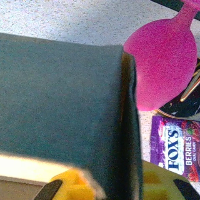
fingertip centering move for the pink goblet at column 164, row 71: 1.5 inches right, 1.4 inches up
